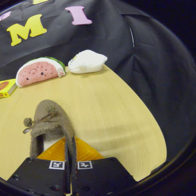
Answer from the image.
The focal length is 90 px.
Which is further off, the watermelon-slice plush at (39, 72) or the pale wooden table at (114, 108)?
[1] the pale wooden table
[2] the watermelon-slice plush
Answer: 2
Pick the nearer of pixel (71, 62) and pixel (100, 161).
[1] pixel (100, 161)
[2] pixel (71, 62)
Answer: 1
From where this photo was taken, how far away is pixel (76, 56)?
[1] 386 millimetres
[2] 757 millimetres
Answer: 1
How far away from the viewer does the white plush at (87, 62) sit?
[1] 89 millimetres
[2] 371 millimetres
[3] 182 millimetres
Answer: 2
Seen from the camera, which is farther off, the yellow box at (2, 88) or pixel (97, 131)?
[1] the yellow box at (2, 88)
[2] pixel (97, 131)
Answer: 1
